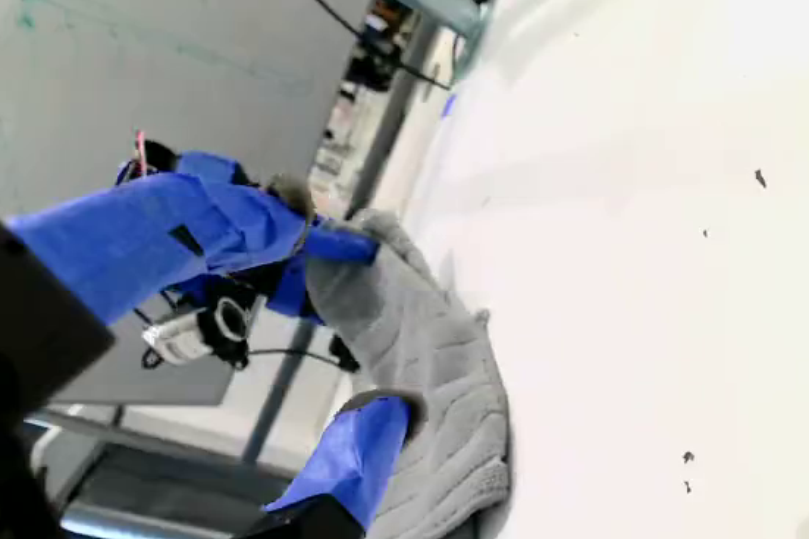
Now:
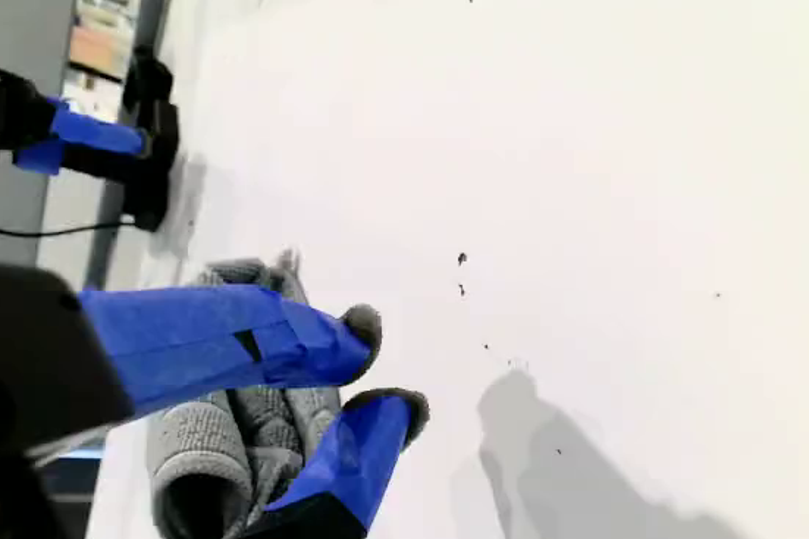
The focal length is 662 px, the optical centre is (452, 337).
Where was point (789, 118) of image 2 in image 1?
out of view
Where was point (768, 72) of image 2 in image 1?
out of view
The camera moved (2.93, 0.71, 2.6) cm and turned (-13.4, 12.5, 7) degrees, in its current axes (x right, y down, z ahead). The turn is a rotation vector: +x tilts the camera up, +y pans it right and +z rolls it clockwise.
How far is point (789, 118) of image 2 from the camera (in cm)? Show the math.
Match in image 1: out of view, so can't triangulate
Depth ≈ 12.5 cm
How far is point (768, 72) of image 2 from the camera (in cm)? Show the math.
Match in image 1: out of view, so can't triangulate
Depth ≈ 12.9 cm
